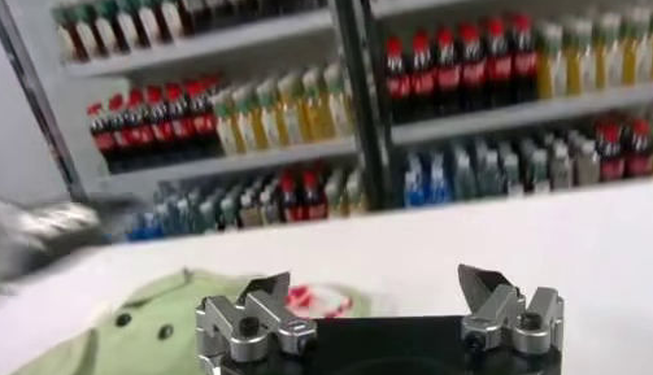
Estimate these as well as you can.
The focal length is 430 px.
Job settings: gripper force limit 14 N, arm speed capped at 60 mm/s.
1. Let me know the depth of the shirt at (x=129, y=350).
0.43m
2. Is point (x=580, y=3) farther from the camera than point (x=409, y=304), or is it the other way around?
point (x=580, y=3)
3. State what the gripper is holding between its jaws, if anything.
Nothing
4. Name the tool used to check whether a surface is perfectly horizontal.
A spirit level
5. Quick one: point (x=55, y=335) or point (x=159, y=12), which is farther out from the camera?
point (x=159, y=12)
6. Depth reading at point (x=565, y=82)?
1.17m
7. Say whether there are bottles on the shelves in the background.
Yes, bottles line the shelves.
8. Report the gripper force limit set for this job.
14 N
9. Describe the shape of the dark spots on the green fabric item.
Round
